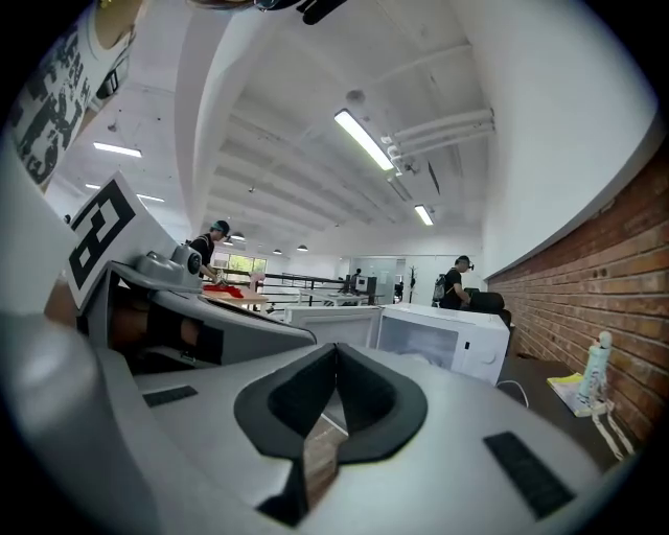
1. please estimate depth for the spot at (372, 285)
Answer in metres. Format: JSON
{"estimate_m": 4.288}
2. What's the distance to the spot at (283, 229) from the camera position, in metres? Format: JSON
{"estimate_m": 5.860}
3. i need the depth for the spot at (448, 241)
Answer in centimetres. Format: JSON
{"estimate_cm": 406.4}
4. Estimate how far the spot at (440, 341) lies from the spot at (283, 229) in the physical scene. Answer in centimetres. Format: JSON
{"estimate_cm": 610.2}
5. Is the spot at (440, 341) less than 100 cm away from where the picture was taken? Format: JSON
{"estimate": true}
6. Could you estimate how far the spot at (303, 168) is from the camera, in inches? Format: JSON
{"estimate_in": 131.1}
